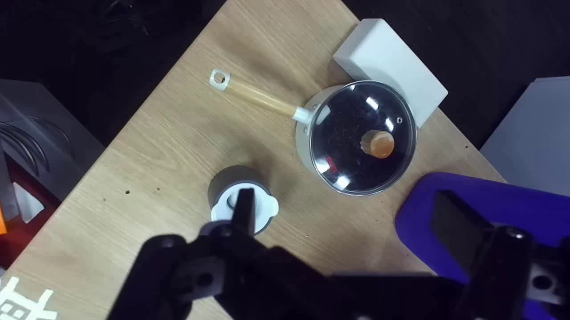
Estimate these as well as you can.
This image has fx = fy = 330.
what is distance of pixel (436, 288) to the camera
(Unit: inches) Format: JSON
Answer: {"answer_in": 3.6}
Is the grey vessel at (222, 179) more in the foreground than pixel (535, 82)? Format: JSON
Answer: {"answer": true}
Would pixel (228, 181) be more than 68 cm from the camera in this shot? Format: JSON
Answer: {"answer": false}
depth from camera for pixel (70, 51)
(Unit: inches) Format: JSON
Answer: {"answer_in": 42.5}
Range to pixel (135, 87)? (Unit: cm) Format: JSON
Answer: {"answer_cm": 114.7}
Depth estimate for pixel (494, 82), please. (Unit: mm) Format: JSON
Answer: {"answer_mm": 1508}
